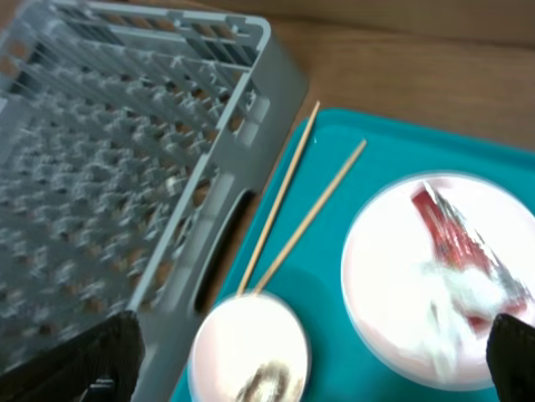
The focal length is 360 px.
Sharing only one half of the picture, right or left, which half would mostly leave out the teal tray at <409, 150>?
Left.
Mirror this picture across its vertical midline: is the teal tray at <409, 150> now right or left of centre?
Left.
